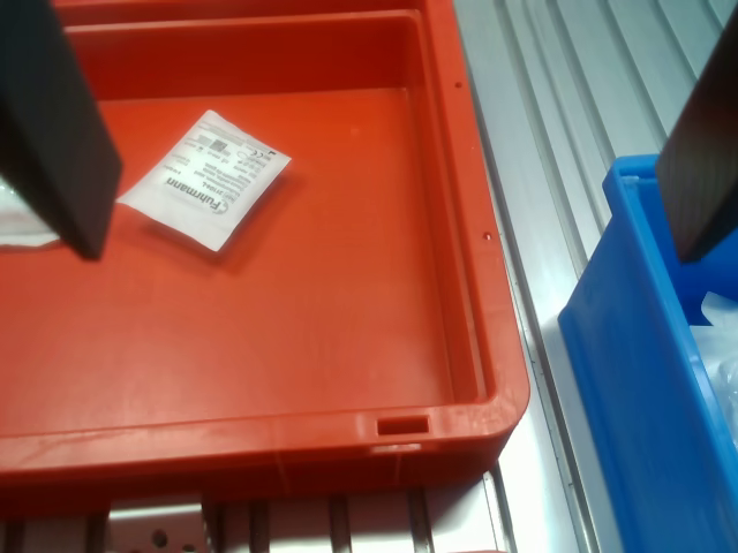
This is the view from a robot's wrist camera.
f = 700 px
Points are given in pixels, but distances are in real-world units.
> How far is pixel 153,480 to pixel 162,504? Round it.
2 cm
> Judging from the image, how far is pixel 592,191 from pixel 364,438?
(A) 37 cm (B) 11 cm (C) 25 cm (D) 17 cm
C
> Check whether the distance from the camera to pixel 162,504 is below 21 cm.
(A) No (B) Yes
A
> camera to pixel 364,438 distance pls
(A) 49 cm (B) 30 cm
B
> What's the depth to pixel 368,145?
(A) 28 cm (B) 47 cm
B
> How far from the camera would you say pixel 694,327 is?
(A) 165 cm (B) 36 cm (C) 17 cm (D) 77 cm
B
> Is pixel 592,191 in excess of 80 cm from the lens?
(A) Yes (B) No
B
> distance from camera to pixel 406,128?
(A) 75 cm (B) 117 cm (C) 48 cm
C
